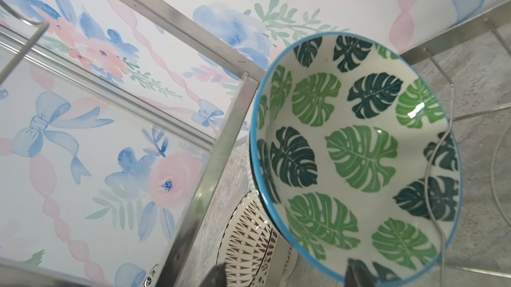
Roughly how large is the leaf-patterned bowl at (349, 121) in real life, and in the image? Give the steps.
True size ≈ 12.1 cm
Edges: (339, 281), (354, 35)
Size in pixels = √((354 - 339)² + (281 - 35)²) = 246 px
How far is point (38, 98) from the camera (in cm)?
62.1
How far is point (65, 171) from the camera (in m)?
0.617
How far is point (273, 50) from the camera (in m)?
0.415
